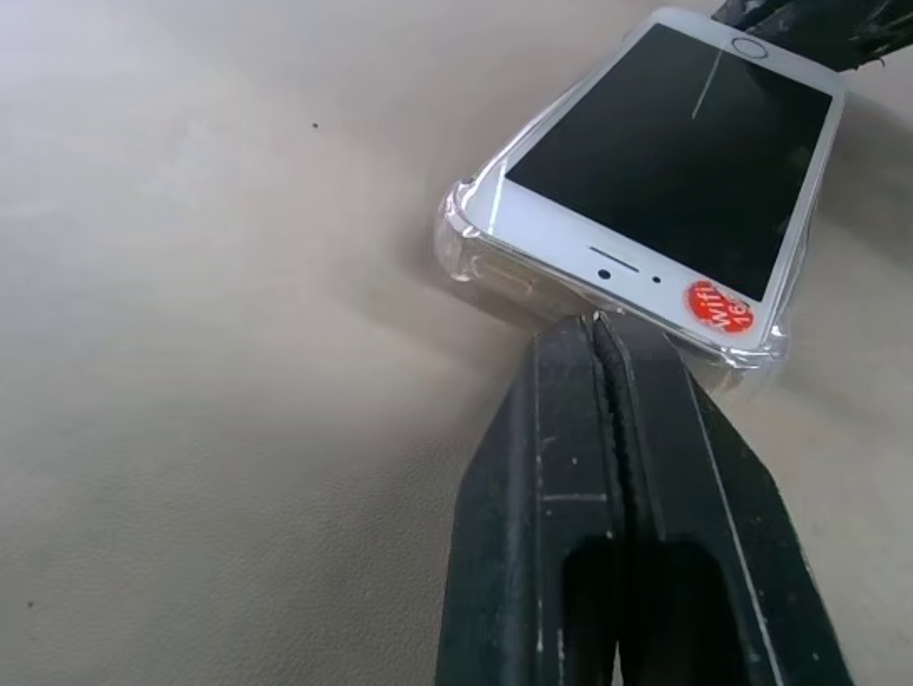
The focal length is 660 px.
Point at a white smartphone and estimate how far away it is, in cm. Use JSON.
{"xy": [719, 204], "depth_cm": 12.6}
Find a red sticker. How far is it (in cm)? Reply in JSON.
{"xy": [716, 310], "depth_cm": 11.0}
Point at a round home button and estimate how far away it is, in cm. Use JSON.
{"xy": [744, 46], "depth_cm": 17.0}
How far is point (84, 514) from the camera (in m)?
0.081
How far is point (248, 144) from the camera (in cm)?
12.7
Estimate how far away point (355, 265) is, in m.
0.114
